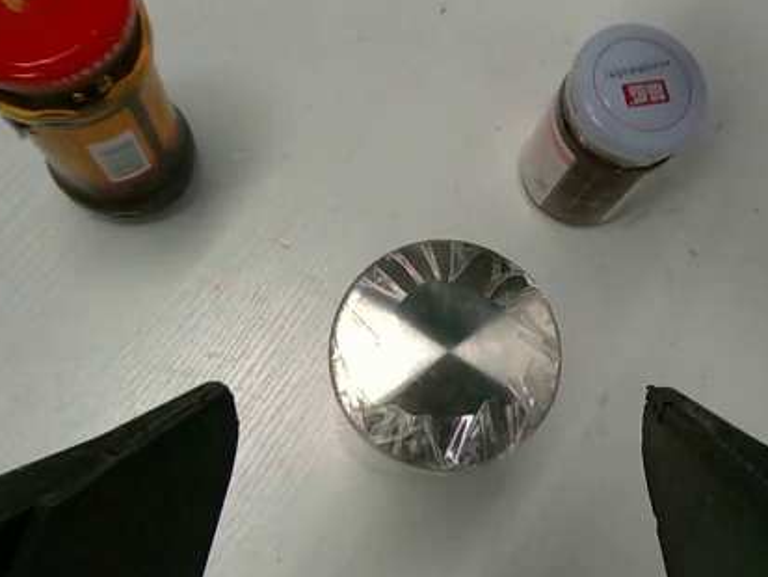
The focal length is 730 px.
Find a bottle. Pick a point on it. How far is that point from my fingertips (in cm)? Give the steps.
Where the fingertips would meet: at (435, 402), depth ≈ 14.9 cm
Bottle: at (631, 103), depth ≈ 30.9 cm
Ahead = object depth - fingertip depth = 30.9 - 14.9 = 16.0 cm
Right of the fingertips ≈ 7.7 cm
Down from the fingertips ≈ -10.9 cm
Total distance = √(ahead² + right² + down²) = √(16.0² + 7.7² + (-10.9)²) = 20.8 cm
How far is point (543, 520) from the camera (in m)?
0.357
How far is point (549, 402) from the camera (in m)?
0.215
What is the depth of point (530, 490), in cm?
36.0
